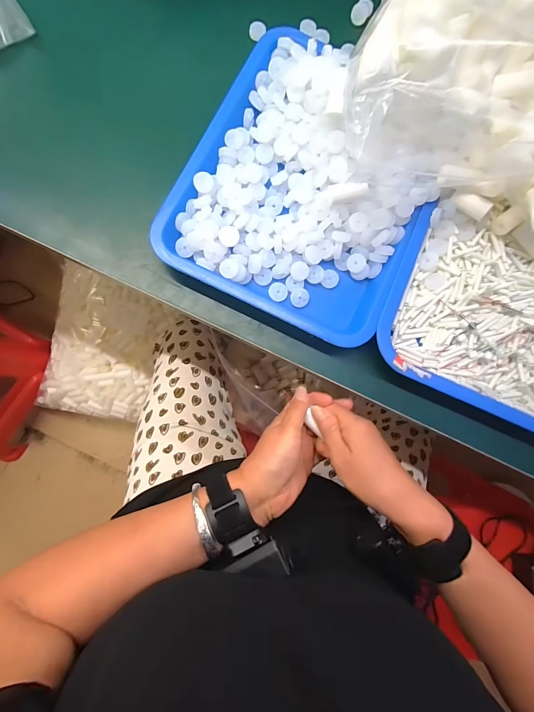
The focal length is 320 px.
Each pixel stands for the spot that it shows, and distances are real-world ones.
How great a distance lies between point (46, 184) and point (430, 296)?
48.0cm

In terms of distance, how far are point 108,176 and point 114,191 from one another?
3.0cm

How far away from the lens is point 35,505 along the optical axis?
1044 millimetres

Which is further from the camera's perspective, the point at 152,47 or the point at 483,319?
the point at 152,47

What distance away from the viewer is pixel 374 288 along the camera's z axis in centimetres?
35.8

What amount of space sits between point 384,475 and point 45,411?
1.113m

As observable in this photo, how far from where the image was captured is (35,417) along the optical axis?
3.386 ft

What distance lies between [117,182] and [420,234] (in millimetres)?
376

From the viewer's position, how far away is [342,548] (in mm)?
312

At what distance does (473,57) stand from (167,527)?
1.751ft

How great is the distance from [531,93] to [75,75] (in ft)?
1.813

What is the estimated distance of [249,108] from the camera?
37.2cm

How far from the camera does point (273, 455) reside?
0.291 meters

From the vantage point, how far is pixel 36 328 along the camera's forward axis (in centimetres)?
103.2

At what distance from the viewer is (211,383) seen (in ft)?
1.824

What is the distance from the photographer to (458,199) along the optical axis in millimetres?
343

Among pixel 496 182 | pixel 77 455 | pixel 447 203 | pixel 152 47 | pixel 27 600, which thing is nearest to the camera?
pixel 27 600

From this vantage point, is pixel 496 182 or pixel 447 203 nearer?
pixel 496 182

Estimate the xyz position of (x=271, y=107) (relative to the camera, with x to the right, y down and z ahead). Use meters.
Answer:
(0.005, -0.292, 0.371)

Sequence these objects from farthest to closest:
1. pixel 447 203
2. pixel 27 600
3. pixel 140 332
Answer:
pixel 140 332
pixel 447 203
pixel 27 600

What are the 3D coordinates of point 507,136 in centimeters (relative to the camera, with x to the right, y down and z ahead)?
(23.7, -21.7, 31.2)

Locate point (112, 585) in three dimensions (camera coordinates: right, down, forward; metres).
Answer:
(-0.118, 0.175, 0.241)

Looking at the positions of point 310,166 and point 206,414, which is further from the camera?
point 206,414
